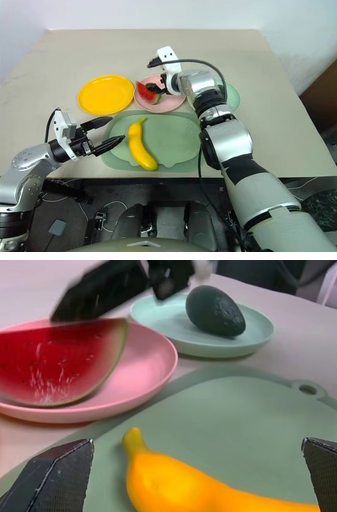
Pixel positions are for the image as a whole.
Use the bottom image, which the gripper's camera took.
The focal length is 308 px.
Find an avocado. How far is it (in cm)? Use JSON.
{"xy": [216, 310], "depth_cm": 39.5}
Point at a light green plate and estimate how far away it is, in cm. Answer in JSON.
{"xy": [249, 332], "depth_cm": 42.4}
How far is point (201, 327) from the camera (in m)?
0.417
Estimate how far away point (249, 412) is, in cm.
28.0
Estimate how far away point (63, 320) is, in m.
0.245
